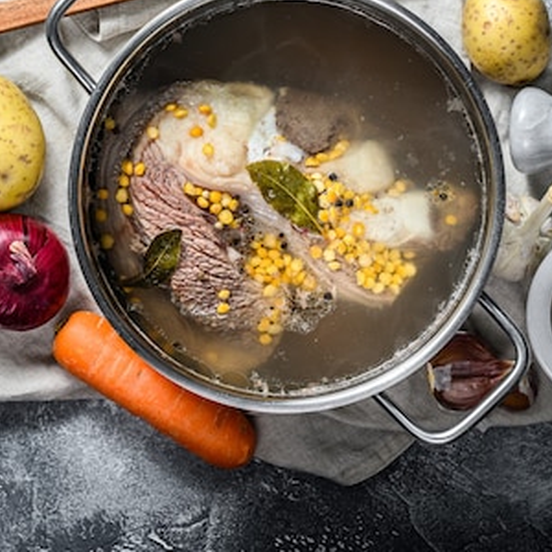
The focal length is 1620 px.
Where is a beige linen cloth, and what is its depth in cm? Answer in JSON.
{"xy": [94, 37], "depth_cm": 98.4}
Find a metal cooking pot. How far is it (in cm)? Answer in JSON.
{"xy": [304, 59], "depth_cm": 91.1}
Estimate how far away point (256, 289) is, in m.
0.926
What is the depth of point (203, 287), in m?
0.923
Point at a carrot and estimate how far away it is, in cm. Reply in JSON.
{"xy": [151, 392], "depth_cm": 97.4}
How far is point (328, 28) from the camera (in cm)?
90.1
